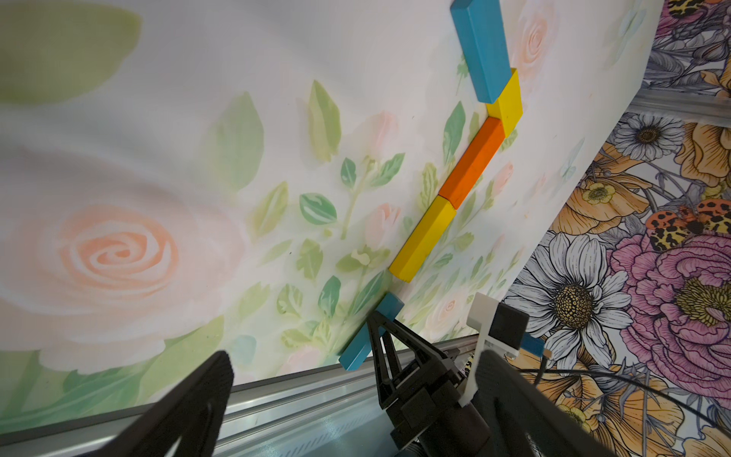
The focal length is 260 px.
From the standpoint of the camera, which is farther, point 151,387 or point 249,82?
point 151,387

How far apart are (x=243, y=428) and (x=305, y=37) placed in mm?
288

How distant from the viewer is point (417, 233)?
0.253 metres

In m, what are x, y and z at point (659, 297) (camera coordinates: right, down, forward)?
(0.673, 0.159, 0.569)

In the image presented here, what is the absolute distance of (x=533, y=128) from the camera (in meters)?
0.328

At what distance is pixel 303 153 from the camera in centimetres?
15.0

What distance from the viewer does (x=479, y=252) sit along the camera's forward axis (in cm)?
39.4

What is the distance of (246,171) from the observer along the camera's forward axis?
13.5 centimetres

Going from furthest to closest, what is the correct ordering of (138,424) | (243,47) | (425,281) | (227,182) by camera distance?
(425,281)
(227,182)
(243,47)
(138,424)

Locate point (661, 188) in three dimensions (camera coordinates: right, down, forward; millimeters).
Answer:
(717, -72, 604)

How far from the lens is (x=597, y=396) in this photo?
23.46 inches

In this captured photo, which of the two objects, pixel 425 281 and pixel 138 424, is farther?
pixel 425 281

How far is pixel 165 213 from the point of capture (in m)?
0.121

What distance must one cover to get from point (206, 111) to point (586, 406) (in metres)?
0.905

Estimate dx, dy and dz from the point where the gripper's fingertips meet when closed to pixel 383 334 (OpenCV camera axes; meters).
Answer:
(0.027, 0.065, 0.184)

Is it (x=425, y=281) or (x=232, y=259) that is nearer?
(x=232, y=259)

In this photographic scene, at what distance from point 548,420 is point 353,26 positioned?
0.169 metres

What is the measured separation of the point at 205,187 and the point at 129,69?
50 millimetres

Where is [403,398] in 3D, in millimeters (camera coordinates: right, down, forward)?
(41, 150, 232)

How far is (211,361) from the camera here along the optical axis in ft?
0.286

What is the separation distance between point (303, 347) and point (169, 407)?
0.174m

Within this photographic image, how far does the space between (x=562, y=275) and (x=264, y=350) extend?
0.789m

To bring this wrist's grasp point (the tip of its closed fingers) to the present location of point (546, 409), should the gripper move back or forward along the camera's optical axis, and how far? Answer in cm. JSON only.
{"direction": "back", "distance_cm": 2.7}

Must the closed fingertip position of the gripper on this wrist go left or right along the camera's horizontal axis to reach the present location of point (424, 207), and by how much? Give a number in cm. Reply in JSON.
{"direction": "right", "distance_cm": 6.4}

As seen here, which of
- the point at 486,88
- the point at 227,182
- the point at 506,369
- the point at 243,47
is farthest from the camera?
the point at 486,88

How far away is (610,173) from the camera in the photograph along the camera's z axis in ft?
2.187

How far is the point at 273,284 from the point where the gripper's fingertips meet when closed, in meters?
0.104
